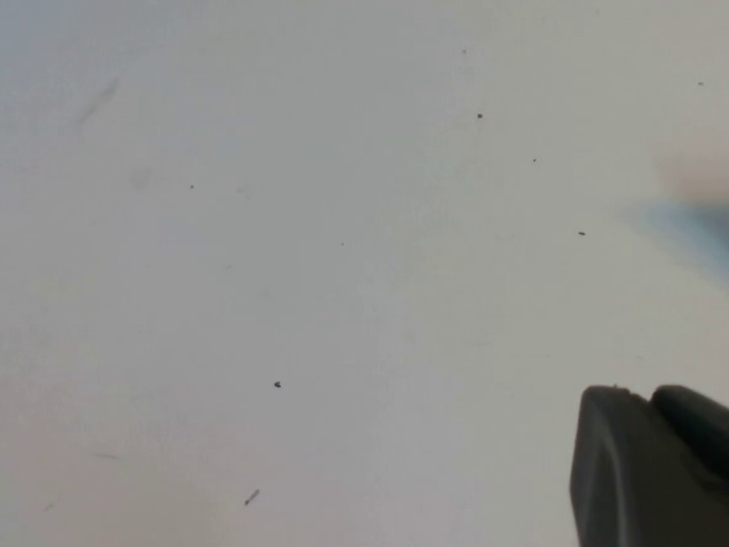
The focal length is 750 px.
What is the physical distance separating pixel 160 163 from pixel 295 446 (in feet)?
0.703

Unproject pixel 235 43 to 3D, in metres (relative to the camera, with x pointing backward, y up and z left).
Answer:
(-0.521, 0.159, 0.089)

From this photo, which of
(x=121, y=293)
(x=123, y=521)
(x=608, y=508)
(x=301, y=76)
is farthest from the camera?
(x=301, y=76)

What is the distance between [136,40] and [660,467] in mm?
520

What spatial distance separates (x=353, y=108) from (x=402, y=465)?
0.253 metres

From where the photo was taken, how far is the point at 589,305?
316 mm

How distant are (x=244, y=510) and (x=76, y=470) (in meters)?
0.069

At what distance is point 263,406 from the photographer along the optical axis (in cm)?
29.1

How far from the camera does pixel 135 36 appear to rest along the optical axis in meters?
0.536

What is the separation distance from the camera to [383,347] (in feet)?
1.012

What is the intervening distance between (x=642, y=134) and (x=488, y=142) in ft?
0.266

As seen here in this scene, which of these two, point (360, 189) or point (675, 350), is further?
point (360, 189)

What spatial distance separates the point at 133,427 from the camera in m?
0.289

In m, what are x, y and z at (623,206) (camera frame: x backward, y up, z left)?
(-0.363, 0.032, -0.124)

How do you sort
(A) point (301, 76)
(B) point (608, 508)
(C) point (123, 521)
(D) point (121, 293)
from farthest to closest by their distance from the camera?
(A) point (301, 76), (D) point (121, 293), (C) point (123, 521), (B) point (608, 508)

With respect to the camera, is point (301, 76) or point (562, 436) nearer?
point (562, 436)

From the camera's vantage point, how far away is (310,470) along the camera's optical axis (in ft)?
0.876

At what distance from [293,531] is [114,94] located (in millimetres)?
334

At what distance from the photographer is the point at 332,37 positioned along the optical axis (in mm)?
520

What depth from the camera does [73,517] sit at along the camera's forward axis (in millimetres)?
261

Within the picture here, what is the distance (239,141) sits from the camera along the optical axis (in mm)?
435

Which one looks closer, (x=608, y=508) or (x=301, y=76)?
(x=608, y=508)

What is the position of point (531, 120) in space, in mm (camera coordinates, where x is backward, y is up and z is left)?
(-427, 86, -94)
